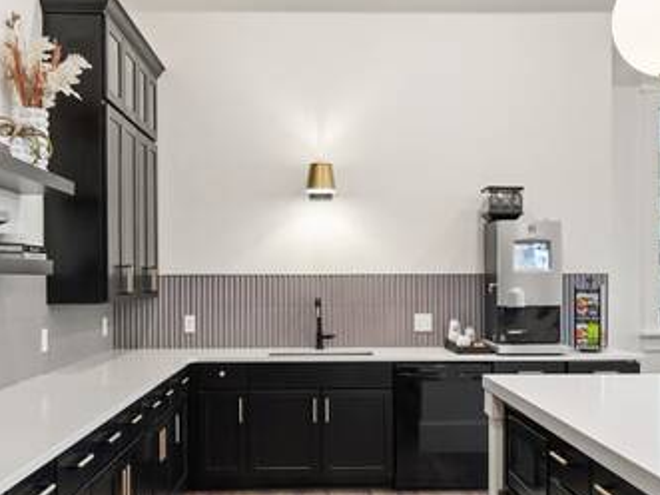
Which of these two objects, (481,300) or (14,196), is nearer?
(14,196)

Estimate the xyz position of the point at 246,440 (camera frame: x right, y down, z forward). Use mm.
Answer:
(-512, 1178, 4887)

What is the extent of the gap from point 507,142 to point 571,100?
528 mm

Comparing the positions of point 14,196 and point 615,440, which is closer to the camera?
point 615,440

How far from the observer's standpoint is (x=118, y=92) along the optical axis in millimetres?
4317

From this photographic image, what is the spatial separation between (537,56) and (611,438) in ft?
12.9

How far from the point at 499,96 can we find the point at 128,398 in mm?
3555

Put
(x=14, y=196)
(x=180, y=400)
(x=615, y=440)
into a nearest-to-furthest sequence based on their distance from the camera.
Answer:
(x=615, y=440) → (x=14, y=196) → (x=180, y=400)

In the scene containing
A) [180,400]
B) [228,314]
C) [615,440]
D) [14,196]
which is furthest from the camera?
[228,314]

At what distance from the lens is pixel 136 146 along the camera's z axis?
15.7ft

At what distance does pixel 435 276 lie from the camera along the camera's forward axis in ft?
18.3

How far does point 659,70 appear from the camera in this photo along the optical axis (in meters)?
2.50

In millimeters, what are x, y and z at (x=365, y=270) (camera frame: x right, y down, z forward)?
(248, 161, 5586)

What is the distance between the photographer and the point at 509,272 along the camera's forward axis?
5.19 metres

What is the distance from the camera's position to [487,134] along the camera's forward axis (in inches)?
222

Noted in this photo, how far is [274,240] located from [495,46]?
6.69 ft

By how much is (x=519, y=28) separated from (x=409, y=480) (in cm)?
314

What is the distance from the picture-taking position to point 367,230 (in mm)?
5597

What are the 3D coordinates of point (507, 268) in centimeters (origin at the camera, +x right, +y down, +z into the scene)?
(114, 14, 520)

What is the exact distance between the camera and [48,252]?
4038 millimetres

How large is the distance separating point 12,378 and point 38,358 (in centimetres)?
35

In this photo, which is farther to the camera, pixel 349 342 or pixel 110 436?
pixel 349 342

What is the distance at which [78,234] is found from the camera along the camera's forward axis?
4.04m
